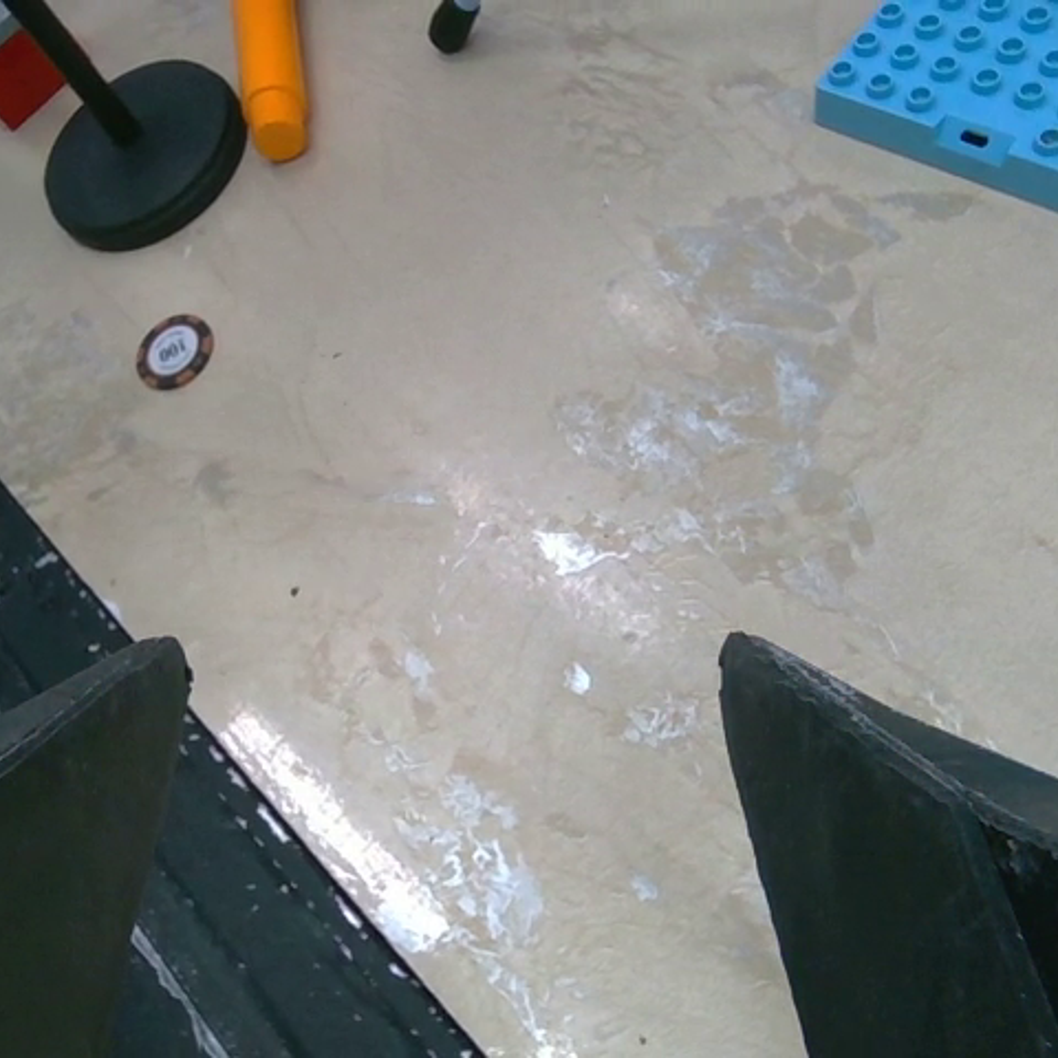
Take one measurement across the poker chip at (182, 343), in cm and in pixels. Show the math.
Real span ≈ 3.9 cm
Endpoints: (144, 382), (204, 323)
Span in the image = sqrt((204 - 144)^2 + (382 - 323)^2) = 84 px
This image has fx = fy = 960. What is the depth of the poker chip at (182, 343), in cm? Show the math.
Depth = focal length * real span / span in the image = 960 * 3.9 / 84 = 44.6 cm
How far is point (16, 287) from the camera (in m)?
0.504
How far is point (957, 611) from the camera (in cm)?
29.9
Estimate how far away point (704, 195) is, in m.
0.389
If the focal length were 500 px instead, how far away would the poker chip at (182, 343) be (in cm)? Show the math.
Depth = focal length * real span / span in the image = 500 * 3.9 / 84 = 23.2 cm
